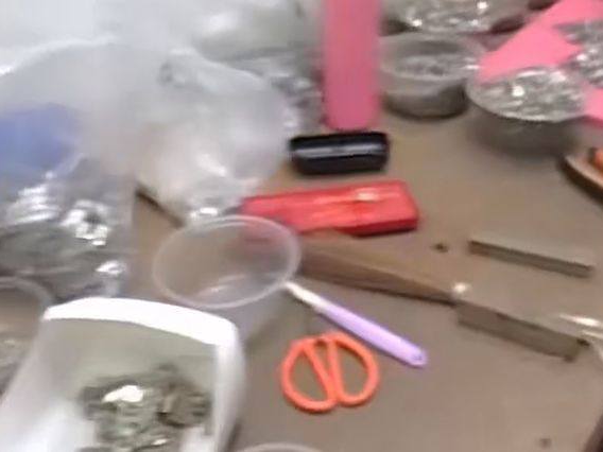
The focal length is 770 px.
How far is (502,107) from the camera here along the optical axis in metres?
0.796

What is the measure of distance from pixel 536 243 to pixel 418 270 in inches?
4.53

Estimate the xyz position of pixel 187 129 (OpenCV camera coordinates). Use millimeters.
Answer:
(-111, -94, 755)

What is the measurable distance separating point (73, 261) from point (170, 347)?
0.444 feet

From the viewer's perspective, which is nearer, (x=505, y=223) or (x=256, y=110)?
(x=505, y=223)

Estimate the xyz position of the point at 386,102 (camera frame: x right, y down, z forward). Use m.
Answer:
(0.101, -0.146, 0.901)

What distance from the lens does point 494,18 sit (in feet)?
3.377

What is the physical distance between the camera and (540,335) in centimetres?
58.6

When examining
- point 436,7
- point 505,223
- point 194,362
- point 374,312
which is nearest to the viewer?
point 194,362

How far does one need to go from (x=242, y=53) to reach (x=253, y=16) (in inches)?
1.90

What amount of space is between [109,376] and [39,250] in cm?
14.1

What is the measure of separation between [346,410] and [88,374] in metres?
0.187

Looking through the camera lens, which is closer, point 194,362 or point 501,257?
point 194,362

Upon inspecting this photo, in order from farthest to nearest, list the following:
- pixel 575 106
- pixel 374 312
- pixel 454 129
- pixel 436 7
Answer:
pixel 436 7 → pixel 454 129 → pixel 575 106 → pixel 374 312

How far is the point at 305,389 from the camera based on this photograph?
1.852 ft

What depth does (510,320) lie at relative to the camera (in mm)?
594

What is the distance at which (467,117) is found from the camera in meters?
0.885

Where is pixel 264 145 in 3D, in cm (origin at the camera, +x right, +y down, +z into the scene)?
(-3.8, -8.4, 80.3)

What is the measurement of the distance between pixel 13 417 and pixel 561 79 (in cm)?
65.2

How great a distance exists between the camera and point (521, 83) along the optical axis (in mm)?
811

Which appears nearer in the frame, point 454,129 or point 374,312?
point 374,312

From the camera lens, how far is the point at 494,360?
58.5cm

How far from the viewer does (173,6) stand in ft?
2.874
